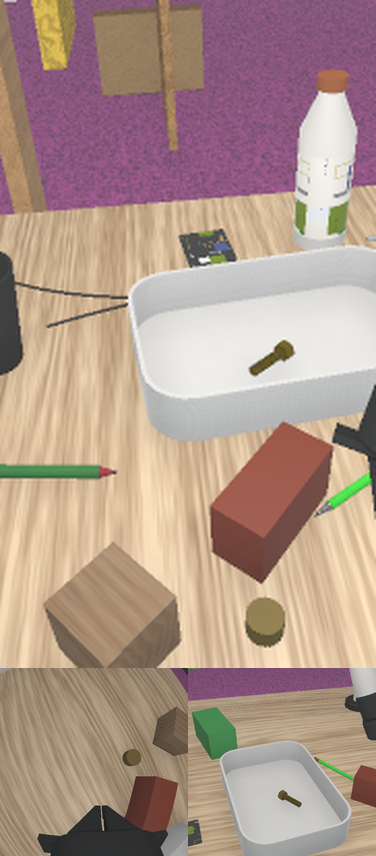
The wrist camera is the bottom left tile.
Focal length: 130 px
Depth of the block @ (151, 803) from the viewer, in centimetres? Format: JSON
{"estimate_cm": 14.0}
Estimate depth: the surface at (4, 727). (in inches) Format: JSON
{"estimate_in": 6.5}
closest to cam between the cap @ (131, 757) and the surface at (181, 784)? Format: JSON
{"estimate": "cap @ (131, 757)"}
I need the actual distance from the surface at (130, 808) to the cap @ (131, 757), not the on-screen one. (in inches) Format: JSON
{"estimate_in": 2.9}
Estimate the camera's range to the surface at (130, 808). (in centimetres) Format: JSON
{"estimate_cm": 17.9}
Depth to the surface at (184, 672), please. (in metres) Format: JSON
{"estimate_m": 1.186}
